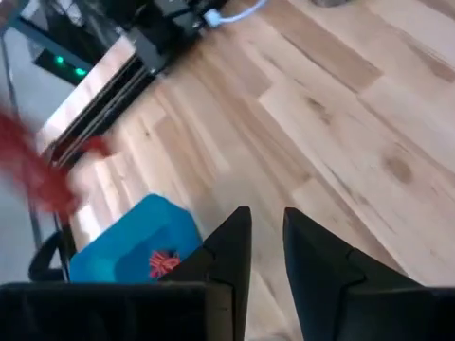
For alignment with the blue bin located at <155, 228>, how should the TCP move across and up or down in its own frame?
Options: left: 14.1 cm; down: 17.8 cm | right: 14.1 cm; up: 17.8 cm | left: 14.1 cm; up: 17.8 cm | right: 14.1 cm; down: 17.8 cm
left: 14.1 cm; down: 17.8 cm
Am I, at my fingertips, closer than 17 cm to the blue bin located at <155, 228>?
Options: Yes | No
No
